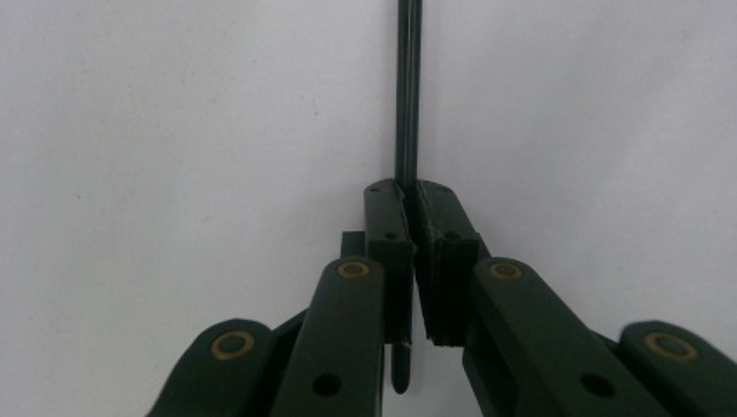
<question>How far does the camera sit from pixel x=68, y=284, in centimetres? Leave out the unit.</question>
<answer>12.0</answer>
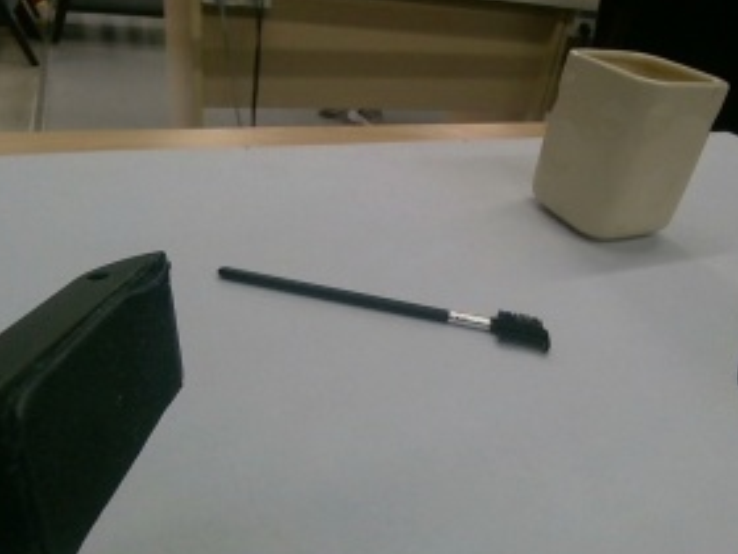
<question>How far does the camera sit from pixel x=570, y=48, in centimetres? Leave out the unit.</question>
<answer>182.8</answer>
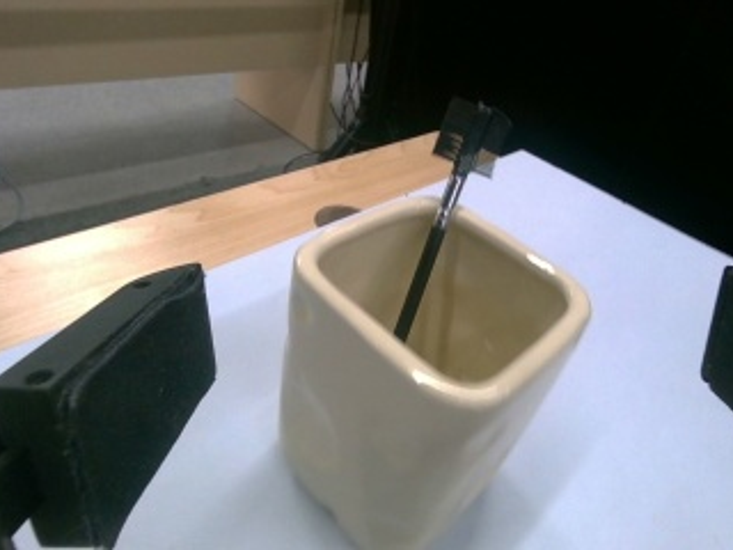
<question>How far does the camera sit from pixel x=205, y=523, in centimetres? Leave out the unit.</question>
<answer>19.6</answer>
